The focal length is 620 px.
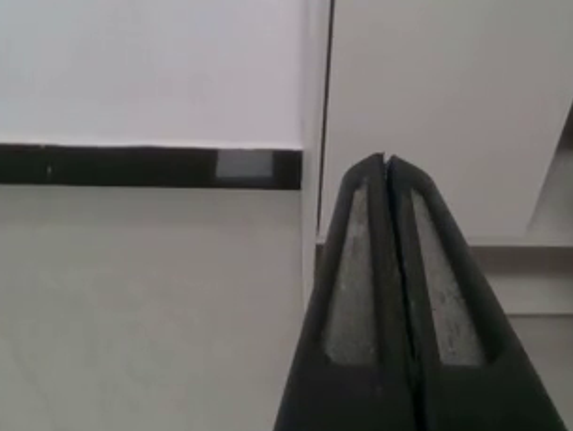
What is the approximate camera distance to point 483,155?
53.1 cm

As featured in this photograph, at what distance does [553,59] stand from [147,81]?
1.502 feet

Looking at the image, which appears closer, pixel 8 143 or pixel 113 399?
pixel 113 399

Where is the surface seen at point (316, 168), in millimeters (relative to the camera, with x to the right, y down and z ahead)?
(26, -41, 533)

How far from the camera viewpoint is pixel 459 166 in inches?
21.16

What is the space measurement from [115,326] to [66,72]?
0.978 feet

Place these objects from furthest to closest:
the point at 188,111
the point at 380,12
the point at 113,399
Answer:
the point at 188,111 → the point at 113,399 → the point at 380,12

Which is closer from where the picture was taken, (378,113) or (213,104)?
(378,113)

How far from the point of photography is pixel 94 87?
0.737 meters

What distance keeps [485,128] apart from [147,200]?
44.5 cm

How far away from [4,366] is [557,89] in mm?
574

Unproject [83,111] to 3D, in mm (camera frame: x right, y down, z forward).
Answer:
(-243, -125, 756)

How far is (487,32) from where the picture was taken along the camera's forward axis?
456mm

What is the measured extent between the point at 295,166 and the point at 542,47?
38.9 cm

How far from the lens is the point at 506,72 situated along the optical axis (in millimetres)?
478

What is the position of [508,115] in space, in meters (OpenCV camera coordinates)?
(0.187, -0.084, 0.505)

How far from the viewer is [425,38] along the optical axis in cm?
45.7

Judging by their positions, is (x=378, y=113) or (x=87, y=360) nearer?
(x=378, y=113)

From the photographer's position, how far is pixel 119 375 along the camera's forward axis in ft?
2.032

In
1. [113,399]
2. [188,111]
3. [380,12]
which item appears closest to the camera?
[380,12]

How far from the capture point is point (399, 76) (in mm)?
478

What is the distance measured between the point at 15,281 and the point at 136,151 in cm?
20.4

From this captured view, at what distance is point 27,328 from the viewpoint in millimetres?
658
